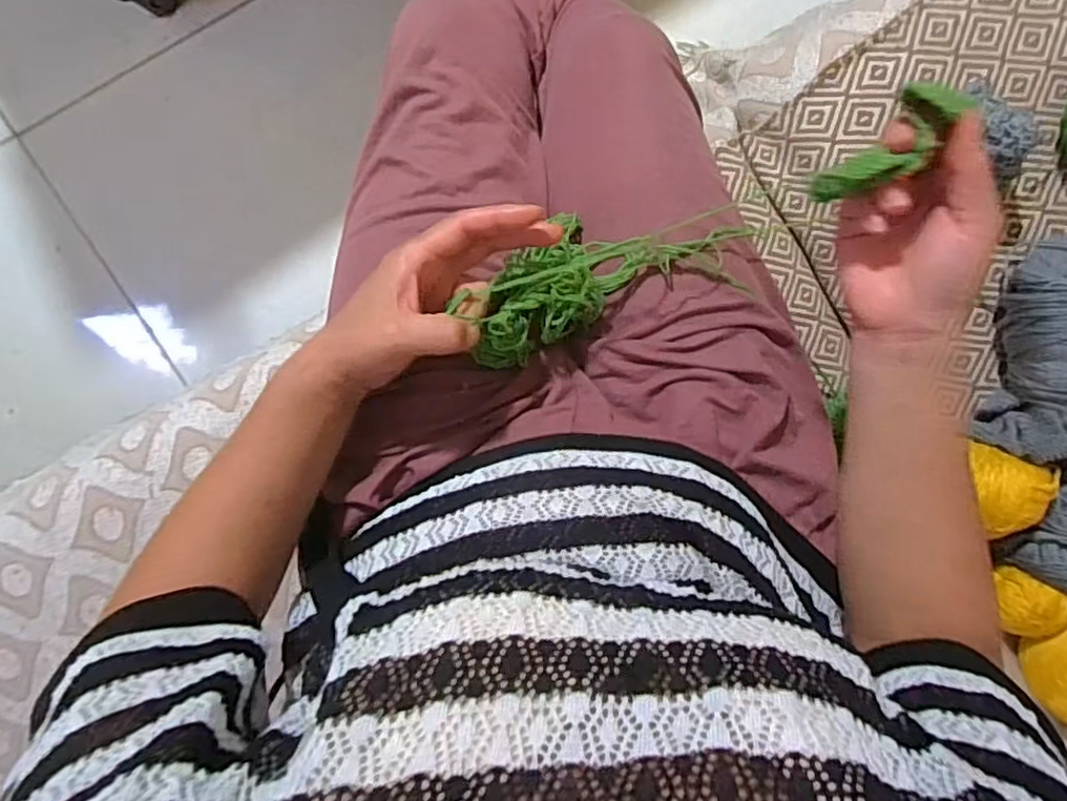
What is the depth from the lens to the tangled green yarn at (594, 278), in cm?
42.9
